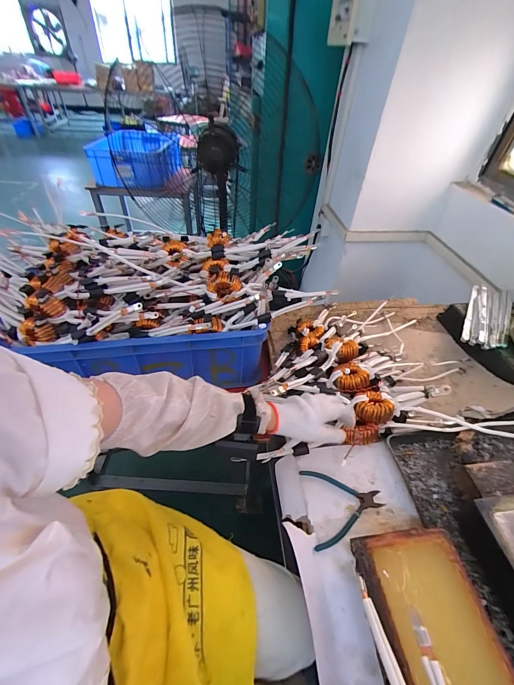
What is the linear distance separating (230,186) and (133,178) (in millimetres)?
913

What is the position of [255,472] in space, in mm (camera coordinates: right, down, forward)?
(-7, 535, 1230)

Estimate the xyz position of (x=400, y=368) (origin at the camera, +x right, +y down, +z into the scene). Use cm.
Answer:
(35.1, 6.3, 72.8)

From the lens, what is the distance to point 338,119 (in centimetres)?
138.7

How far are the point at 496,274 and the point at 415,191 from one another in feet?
1.737

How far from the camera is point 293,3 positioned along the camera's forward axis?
4.058ft

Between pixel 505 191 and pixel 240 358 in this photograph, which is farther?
pixel 505 191

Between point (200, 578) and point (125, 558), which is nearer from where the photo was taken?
point (125, 558)

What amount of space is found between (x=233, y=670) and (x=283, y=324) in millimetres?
715

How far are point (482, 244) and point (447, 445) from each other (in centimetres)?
92.8

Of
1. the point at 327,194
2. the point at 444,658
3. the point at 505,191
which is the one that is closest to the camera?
the point at 444,658

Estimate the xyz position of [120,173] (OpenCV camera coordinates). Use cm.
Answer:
(-79.3, -98.1, 172.7)

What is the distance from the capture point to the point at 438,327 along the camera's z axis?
94.4 centimetres

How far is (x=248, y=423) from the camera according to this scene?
44.1cm

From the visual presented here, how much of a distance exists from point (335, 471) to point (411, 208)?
1.298 m

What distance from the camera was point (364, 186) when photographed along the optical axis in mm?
1234

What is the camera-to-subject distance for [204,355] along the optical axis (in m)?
0.691

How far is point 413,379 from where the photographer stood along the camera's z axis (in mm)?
765

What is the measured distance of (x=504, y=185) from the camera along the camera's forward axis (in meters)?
1.102

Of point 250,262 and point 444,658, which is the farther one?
point 250,262

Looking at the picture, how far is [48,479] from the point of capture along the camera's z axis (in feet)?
0.678

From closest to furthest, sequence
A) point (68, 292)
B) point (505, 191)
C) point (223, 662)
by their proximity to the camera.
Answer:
1. point (223, 662)
2. point (68, 292)
3. point (505, 191)

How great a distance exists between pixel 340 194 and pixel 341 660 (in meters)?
1.526
